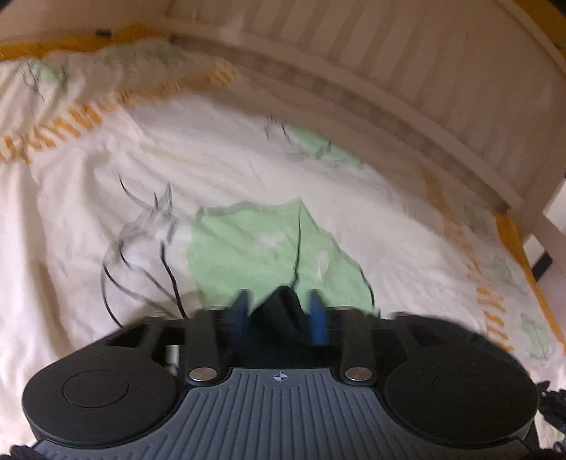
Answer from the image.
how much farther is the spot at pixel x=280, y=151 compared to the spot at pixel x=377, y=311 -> ~23 cm
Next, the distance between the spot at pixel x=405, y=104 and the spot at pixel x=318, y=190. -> ~71 cm
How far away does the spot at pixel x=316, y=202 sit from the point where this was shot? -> ~40 cm
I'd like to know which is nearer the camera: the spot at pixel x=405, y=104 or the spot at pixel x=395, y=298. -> the spot at pixel x=395, y=298
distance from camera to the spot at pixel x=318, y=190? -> ~41 cm
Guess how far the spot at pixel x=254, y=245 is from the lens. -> ~29 cm
